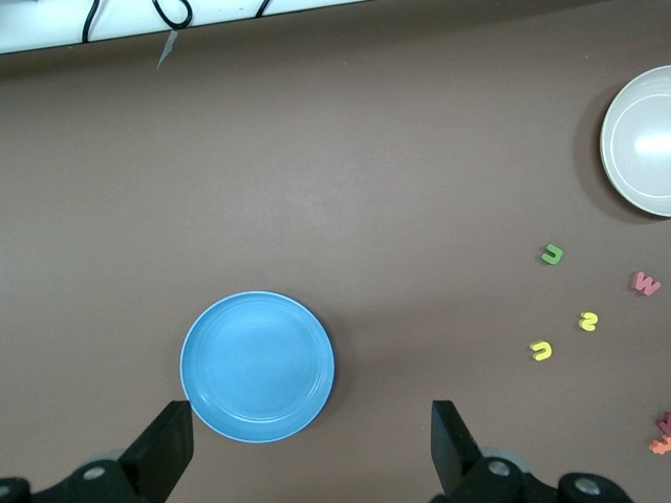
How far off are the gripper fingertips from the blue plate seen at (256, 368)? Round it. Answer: 0.40 meters.
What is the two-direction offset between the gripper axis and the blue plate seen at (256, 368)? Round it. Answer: 0.10 meters to the left and 0.12 meters down.
